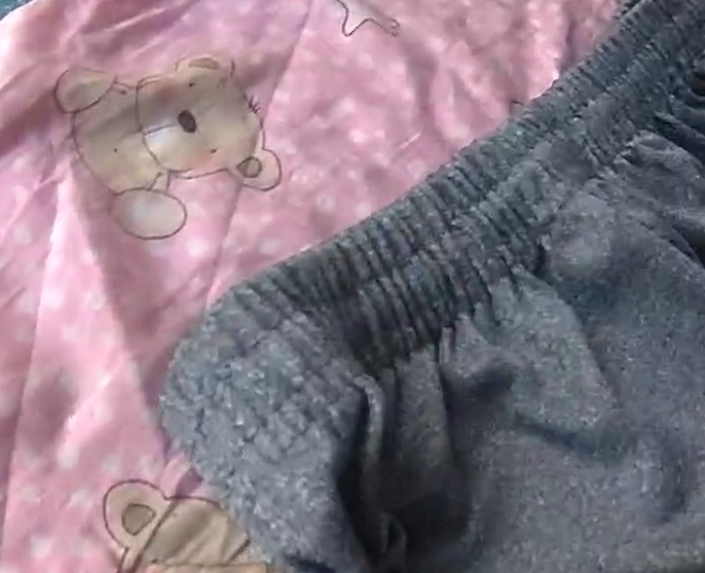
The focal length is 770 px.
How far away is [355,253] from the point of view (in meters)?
0.176

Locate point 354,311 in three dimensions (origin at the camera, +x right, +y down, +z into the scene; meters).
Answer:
(0.000, 0.005, 0.171)

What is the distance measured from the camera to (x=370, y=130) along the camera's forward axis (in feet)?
0.753

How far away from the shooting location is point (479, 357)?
0.182 m

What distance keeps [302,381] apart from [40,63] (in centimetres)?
12.7

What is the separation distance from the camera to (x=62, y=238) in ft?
0.603

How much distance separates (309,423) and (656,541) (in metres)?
0.089

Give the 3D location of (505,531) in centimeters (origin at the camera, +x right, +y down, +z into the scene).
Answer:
(3.5, 5.4, 16.5)

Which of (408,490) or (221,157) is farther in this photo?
(221,157)

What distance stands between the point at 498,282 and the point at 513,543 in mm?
66

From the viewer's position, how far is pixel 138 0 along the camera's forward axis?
22.6 centimetres

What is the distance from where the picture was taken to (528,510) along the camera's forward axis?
0.550 feet

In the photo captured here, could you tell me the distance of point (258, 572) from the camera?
0.162m

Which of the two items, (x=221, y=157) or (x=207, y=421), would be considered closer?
(x=207, y=421)

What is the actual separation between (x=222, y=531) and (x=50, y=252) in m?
0.081

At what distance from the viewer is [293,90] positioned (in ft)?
0.751

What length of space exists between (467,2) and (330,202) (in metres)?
0.115

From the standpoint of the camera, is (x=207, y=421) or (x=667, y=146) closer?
(x=207, y=421)

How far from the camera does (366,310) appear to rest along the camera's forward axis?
0.173 m

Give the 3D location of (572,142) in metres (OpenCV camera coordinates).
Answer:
(0.063, -0.043, 0.215)

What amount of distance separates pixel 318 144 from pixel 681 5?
0.144 m
